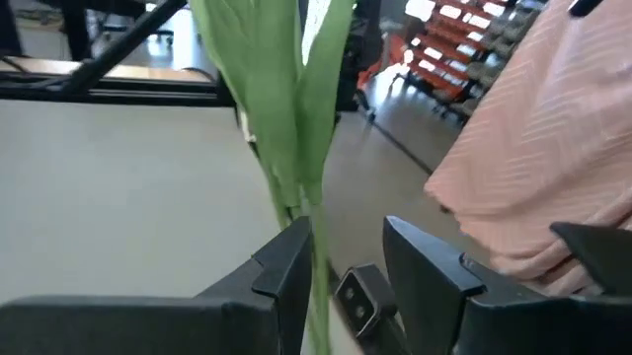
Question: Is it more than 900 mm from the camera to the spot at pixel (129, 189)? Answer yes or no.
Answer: no

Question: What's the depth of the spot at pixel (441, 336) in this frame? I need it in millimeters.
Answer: 67 mm

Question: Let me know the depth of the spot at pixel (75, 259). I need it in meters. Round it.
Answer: 0.27 m

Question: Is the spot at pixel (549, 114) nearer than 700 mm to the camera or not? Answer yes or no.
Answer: no

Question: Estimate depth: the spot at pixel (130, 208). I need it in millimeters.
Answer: 326 mm

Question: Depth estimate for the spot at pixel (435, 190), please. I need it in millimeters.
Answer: 2105 mm

